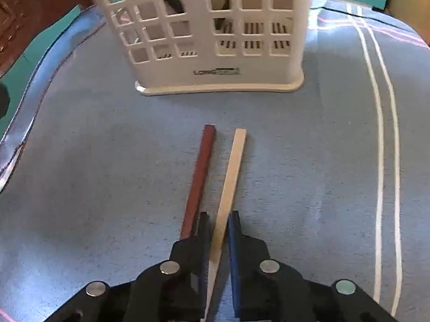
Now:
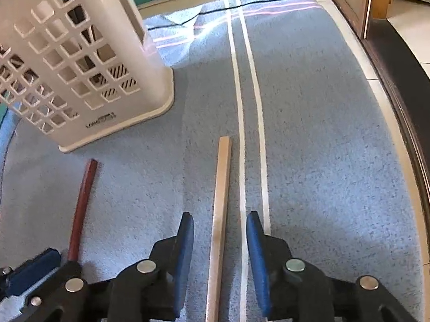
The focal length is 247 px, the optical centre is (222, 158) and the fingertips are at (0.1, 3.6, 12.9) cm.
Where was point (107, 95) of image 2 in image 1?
[248, 47]
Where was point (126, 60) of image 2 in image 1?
[299, 19]
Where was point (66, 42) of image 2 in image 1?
out of view
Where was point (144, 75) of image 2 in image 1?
[300, 44]
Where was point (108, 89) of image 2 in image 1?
[255, 41]
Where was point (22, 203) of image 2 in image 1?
[62, 140]
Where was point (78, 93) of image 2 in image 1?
[214, 29]
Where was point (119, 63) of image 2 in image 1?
[286, 18]
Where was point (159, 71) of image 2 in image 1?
[301, 46]
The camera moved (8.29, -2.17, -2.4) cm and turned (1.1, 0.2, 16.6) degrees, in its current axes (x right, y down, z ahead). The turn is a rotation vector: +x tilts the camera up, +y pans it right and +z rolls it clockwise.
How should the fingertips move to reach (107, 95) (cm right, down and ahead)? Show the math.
In image 1: (248, 47)
Lens distortion: too large to triangulate
Estimated depth: about 16.9 cm
Right of the camera: about -8.8 cm
Down from the camera: about -4.8 cm
Offset = (right, down, depth) - fingertips = (-8.8, -4.8, 16.9) - (0.1, 3.6, 12.9) = (-8.9, -8.4, 4.0) cm
Is that point where the fingertips would close? no
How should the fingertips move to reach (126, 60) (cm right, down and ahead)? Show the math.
In image 1: (299, 19)
Lens distortion: too large to triangulate
Estimated depth: about 14.7 cm
Right of the camera: about -6.4 cm
Down from the camera: about -6.6 cm
Offset = (right, down, depth) - fingertips = (-6.4, -6.6, 14.7) - (0.1, 3.6, 12.9) = (-6.5, -10.2, 1.8) cm
Is that point where the fingertips would close? no
